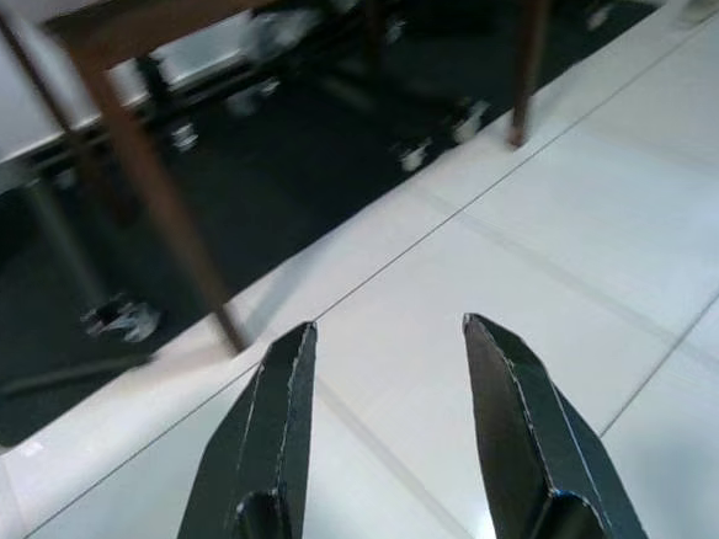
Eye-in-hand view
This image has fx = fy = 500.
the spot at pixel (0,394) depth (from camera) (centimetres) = 99.9
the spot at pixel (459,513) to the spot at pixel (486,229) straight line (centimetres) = 63.3
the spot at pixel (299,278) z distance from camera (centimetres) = 113.8
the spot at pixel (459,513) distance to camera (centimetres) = 80.4
